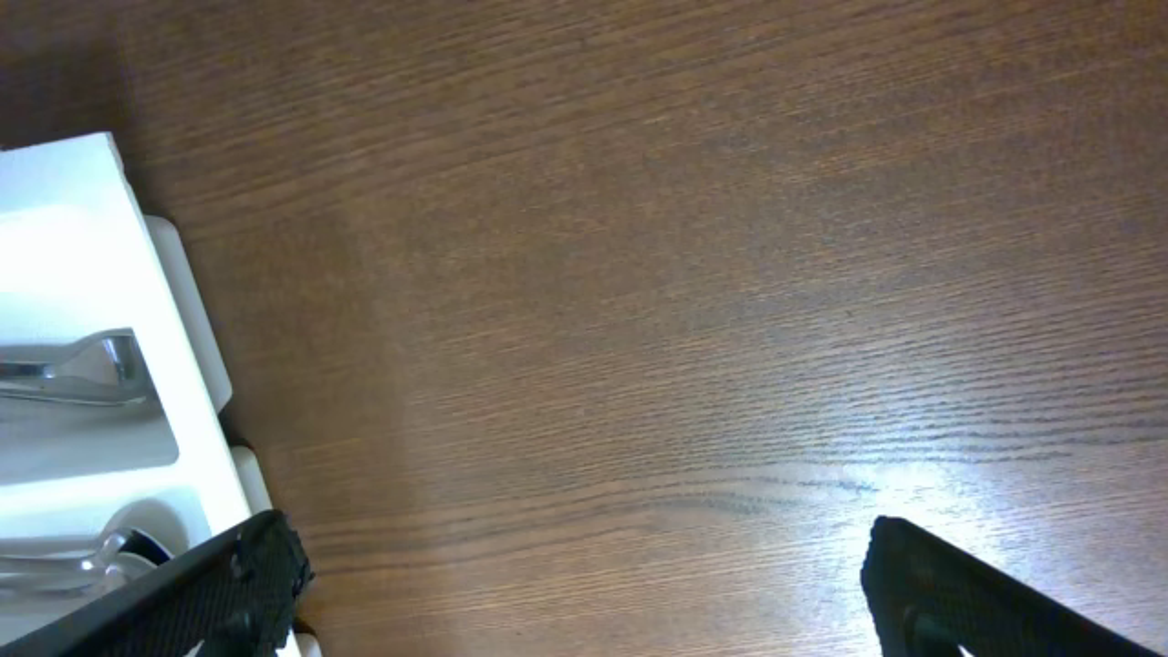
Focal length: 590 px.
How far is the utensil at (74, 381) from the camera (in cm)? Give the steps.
Actual span ≈ 2.6 cm
Endpoints: (69, 345), (78, 402)
Span in the image = sqrt((78 - 69)^2 + (402 - 345)^2) = 58 px
Depth = focal length * actual span / span in the image = 590 * 2.6 / 58 = 26.4 cm
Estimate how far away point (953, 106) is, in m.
0.21
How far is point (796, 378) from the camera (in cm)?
24.1
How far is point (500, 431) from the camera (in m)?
0.26
